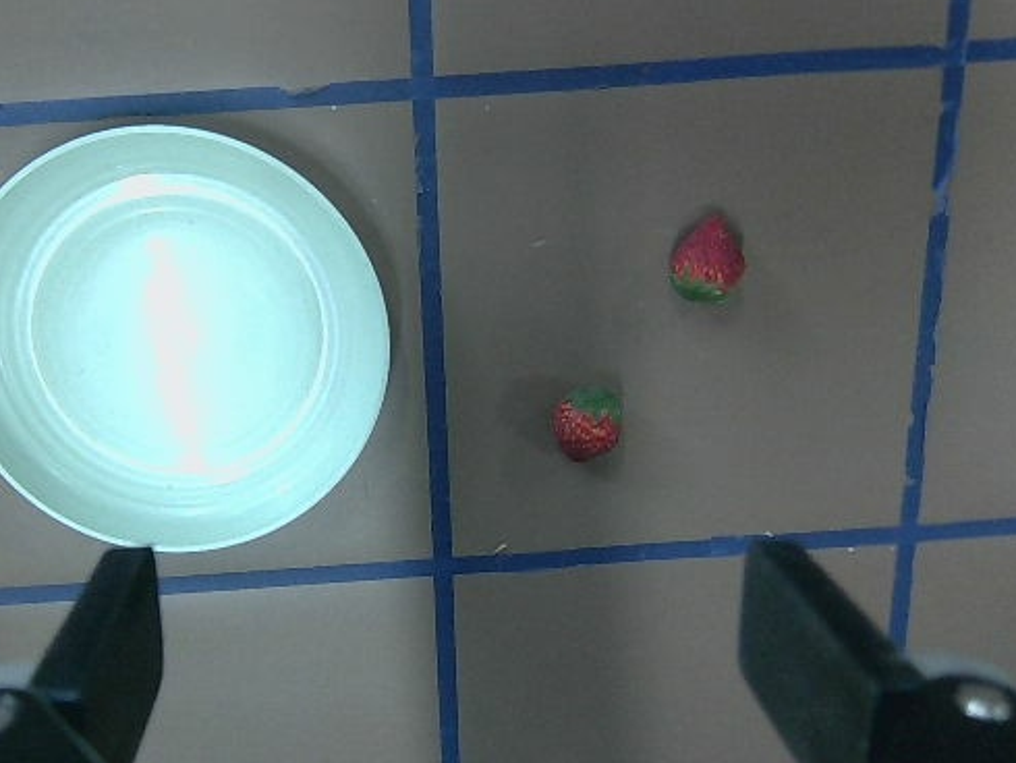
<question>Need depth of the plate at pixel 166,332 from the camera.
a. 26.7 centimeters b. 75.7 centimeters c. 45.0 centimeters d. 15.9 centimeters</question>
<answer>c.</answer>
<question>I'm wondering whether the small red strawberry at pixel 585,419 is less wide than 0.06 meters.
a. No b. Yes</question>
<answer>b.</answer>
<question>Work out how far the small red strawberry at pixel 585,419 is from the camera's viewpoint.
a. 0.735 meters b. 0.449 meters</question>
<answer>b.</answer>
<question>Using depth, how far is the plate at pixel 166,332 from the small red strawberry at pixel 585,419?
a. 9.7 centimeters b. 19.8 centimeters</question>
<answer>b.</answer>
